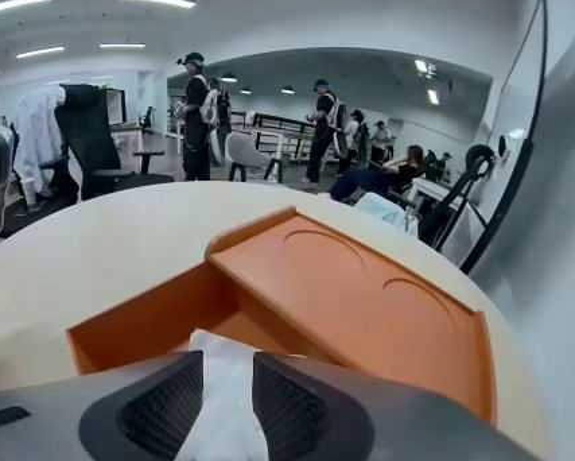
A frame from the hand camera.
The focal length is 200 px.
Camera distance of the surface at column 322, row 146? I need it in inches. Digits only.
Answer:
132.9
Where along the depth axis is the surface at column 193, row 278, counting from the camera? I need it in inches. Digits only.
Answer:
5.8
Does the surface at column 98, row 193 fall at a range of less than 80 inches from the camera?
Answer:
Yes.
The surface at column 204, row 193 farther than the surface at column 226, row 437 by? I need it in inches. Digits only.
Answer:
14.2
The surface at column 120, row 205 or the surface at column 222, row 294, farther from camera?
Answer:
surface at column 120, row 205
